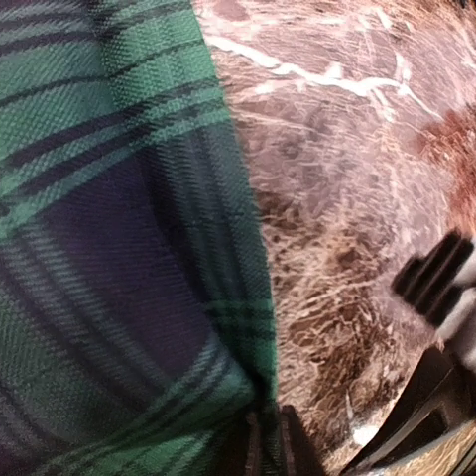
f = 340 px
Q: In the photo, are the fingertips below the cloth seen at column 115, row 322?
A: yes
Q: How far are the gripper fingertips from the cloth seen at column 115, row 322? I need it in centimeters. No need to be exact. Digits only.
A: 5
